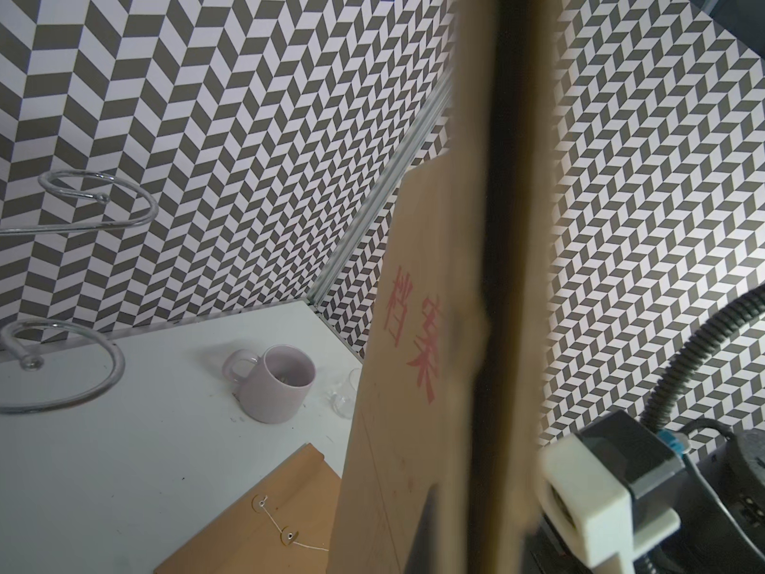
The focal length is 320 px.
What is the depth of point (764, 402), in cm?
62.1
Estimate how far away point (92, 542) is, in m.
0.331
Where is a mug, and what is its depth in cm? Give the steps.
Pixel: (275, 387)
Edge pixels: (260, 355), (293, 415)
Span in the image = √((293 - 260)² + (415 - 355)²) = 68 px
Actual span ≈ 11.3 cm
Distance from the camera = focal length · actual span / span in the image = 320 · 11.3 / 68 = 53.2 cm
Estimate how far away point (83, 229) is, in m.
0.372
